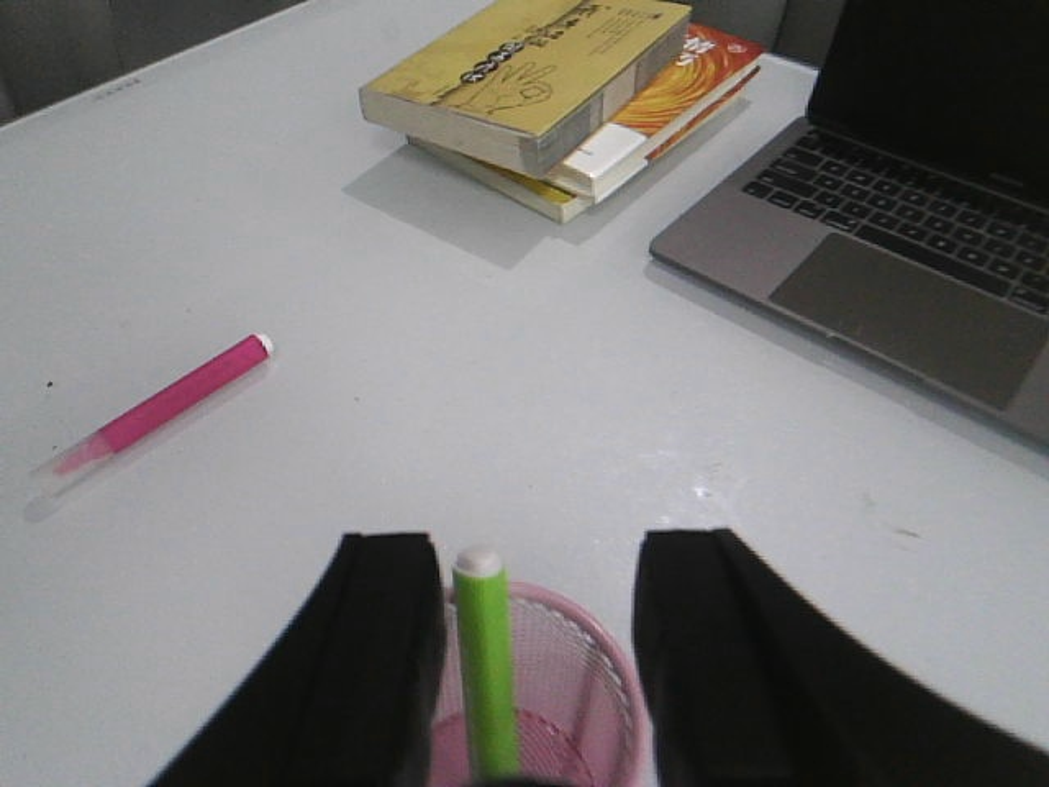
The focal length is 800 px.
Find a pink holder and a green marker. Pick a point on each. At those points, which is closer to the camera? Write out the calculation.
Pink holder: at (577, 689), depth ≈ 26.2 cm
Green marker: at (482, 589), depth ≈ 23.1 cm
Comparison: 23.1 < 26.2
Closer to the camera: green marker
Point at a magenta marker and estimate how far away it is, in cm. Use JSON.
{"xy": [190, 389], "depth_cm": 42.4}
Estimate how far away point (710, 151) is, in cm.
59.9
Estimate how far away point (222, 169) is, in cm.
58.9
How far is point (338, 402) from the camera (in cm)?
43.3
